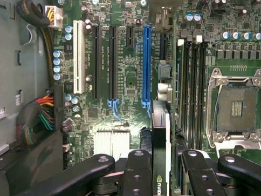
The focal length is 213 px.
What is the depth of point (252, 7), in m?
0.263
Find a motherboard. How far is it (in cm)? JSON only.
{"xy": [129, 89], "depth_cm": 26.5}
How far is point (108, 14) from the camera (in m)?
0.259
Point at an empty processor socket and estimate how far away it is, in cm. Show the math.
Location: (236, 109)
Edges: (236, 131), (238, 87)
Size in pixels = √((238 - 236)² + (131 - 87)²) = 44 px
Physical size ≈ 5.7 cm
Depth = focal length × physical size / size in pixels = 213 × 5.7 / 44 = 27.6 cm
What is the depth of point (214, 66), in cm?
26.6
